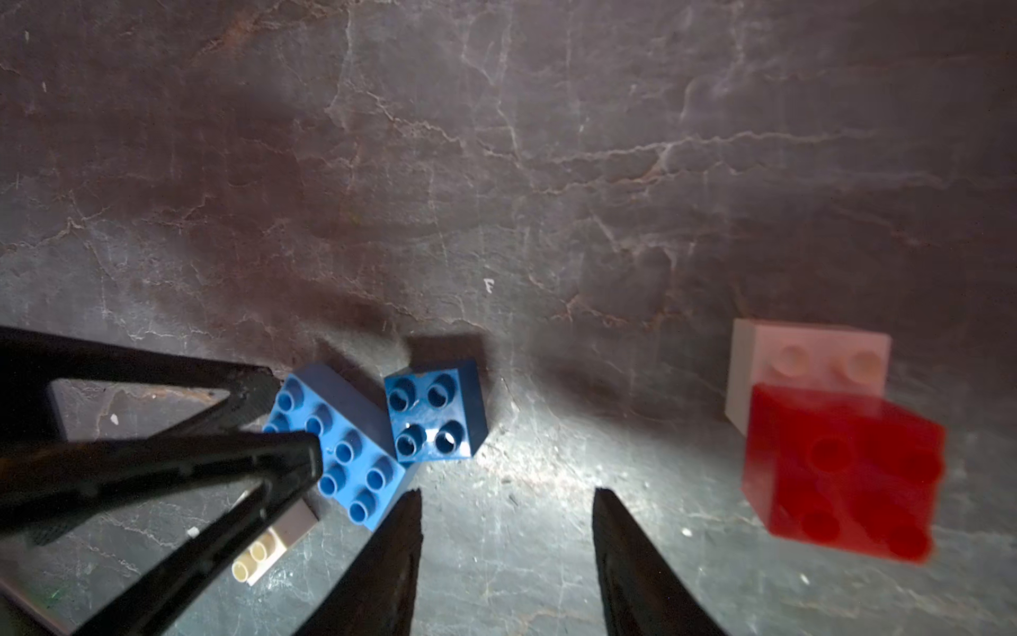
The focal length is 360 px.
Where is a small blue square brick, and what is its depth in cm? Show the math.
Pixel: (436, 400)
Endpoints: (390, 420), (483, 406)
Apparent size = √((483 - 390)² + (420 - 406)²) = 94 px
True size ≈ 3.6 cm
Distance from the camera = focal length · true size / apparent size = 360 · 3.6 / 94 = 13.8 cm
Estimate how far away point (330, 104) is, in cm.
15.6
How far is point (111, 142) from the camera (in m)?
0.19
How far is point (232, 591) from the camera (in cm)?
19.6
